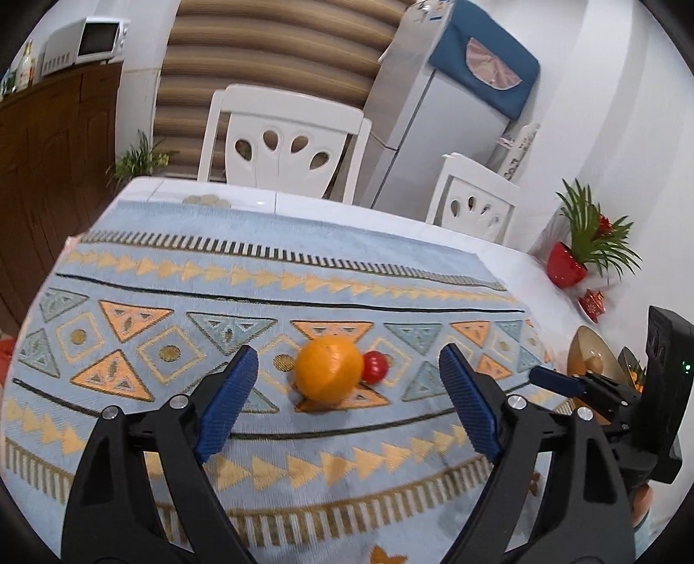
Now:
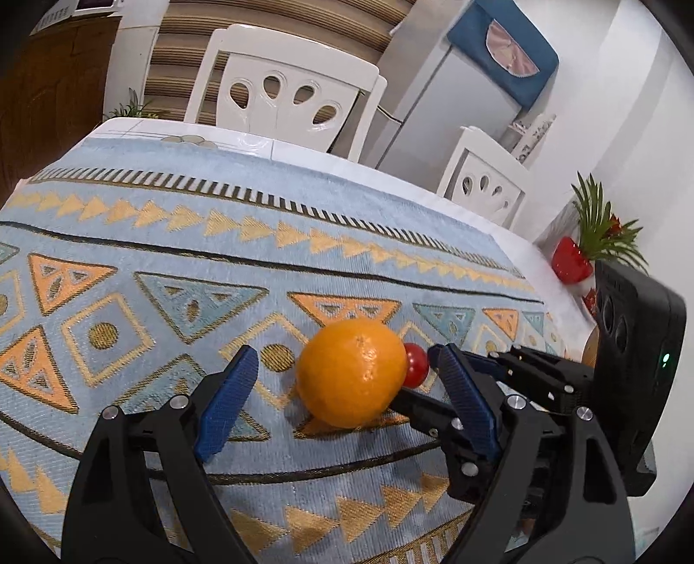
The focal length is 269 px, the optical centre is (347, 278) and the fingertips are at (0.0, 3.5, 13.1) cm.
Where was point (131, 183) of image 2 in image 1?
[171, 247]
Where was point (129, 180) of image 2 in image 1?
[169, 244]
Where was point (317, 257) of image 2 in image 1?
[310, 295]
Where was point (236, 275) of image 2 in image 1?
[255, 311]
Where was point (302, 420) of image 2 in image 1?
[299, 401]
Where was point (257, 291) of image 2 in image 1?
[270, 321]
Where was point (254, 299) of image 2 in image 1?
[268, 326]
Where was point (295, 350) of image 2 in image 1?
[295, 358]
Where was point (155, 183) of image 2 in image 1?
[190, 246]
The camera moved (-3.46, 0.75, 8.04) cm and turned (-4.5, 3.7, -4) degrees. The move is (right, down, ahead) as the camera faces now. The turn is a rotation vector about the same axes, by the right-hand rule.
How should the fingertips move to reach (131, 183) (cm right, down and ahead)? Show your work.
In image 1: (171, 247)
Lens distortion: too large to triangulate
Depth: about 15.6 cm
Right of the camera: about -17.6 cm
Down from the camera: about -7.8 cm
Offset = (right, down, depth) - fingertips = (-17.6, -7.8, 15.6) - (0.0, 3.5, 13.1) = (-17.6, -11.3, 2.5) cm
Between the fingers? no
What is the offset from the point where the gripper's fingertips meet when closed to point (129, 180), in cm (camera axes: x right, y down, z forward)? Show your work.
In image 1: (169, 244)
Lens distortion: too large to triangulate
Depth: about 15.6 cm
Right of the camera: about -18.0 cm
Down from the camera: about -8.1 cm
Offset = (right, down, depth) - fingertips = (-18.0, -8.1, 15.6) - (0.0, 3.5, 13.1) = (-18.0, -11.6, 2.5) cm
Between the fingers? no
